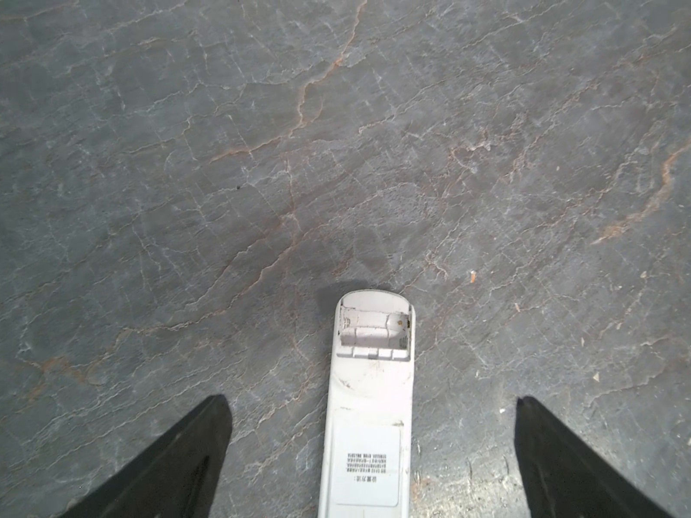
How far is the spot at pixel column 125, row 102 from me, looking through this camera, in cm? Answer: About 25.1 centimetres from the camera.
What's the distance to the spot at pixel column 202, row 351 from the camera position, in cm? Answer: Its depth is about 21.2 centimetres.
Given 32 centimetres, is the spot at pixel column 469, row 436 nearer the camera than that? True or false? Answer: true
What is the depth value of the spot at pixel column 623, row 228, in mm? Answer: Estimated at 222 millimetres.
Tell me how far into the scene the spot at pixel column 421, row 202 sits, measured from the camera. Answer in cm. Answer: Roughly 23.0 centimetres.
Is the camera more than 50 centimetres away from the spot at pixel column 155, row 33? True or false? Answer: false
